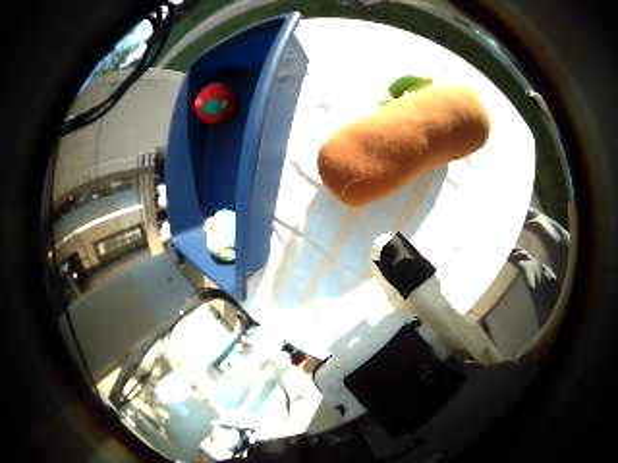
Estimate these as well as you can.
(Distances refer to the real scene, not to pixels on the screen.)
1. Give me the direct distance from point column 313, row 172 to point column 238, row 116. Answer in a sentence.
A string stretched from point column 313, row 172 to point column 238, row 116 would measure 18.1 centimetres.
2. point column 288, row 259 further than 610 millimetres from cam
no
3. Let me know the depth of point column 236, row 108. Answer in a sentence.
In camera coordinates, point column 236, row 108 has a depth of 20.2 centimetres.
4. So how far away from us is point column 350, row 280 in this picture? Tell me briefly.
Point column 350, row 280 sits 21.8 centimetres from the camera.
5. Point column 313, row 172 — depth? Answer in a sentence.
The camera sees point column 313, row 172 at a depth of 19.4 centimetres.
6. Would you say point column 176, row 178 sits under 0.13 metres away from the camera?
no
